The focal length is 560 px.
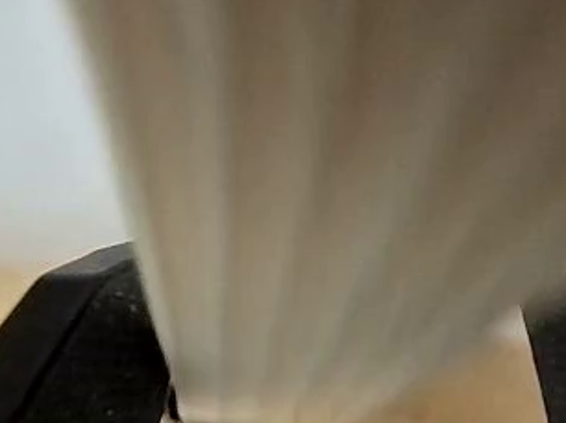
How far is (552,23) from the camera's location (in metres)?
0.042

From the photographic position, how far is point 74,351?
2.59 inches

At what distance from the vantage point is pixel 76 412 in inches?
2.59

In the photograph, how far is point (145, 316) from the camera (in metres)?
0.077

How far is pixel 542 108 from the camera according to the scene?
45mm

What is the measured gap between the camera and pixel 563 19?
0.042 m

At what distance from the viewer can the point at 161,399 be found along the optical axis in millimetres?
80

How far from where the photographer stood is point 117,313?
73 millimetres
